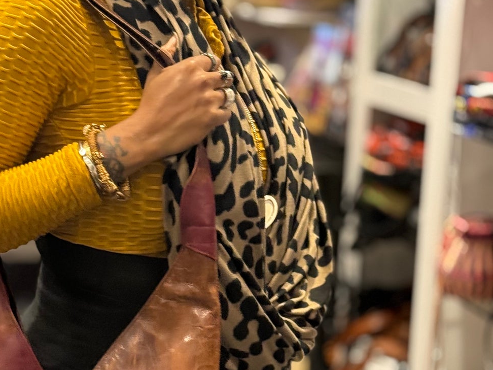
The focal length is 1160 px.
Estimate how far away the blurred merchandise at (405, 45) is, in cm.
314.6
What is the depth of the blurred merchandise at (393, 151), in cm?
321.3
